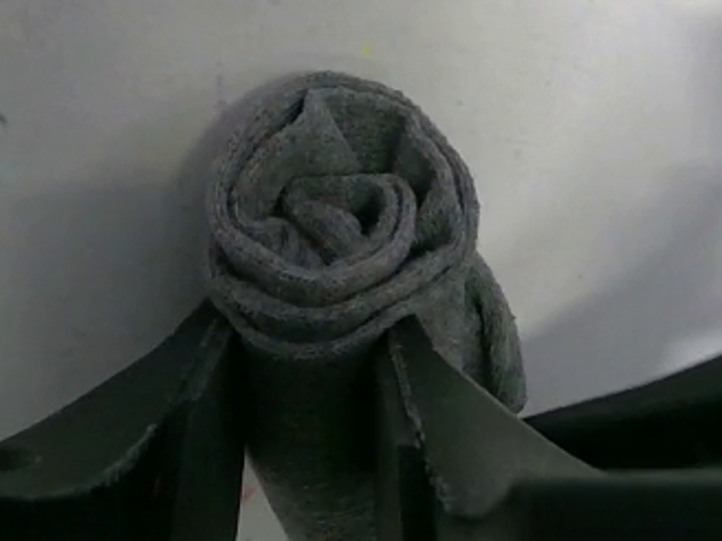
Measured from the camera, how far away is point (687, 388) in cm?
17.3

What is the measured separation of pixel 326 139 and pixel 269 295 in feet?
0.095

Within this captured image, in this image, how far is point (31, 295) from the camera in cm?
13.2

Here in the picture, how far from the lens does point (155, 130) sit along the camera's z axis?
137 mm

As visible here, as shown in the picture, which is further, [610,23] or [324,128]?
[610,23]

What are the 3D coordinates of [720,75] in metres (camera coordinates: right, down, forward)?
(0.102, -0.055, 0.241)

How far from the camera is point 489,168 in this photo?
7.47 inches

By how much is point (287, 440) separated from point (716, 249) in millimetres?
180

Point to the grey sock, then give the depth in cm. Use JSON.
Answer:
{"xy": [346, 210], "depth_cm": 13.6}

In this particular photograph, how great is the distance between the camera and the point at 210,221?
0.419ft

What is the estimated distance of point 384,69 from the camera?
16.3 centimetres

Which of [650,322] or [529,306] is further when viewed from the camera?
[650,322]

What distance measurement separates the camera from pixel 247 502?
17.3 centimetres

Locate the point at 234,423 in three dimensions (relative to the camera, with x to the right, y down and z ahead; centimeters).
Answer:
(-1.8, 2.1, 12.4)

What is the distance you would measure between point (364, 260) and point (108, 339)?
4.8 centimetres

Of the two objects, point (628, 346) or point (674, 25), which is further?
point (628, 346)

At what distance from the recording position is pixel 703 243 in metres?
0.259

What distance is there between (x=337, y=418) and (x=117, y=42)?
2.61 inches
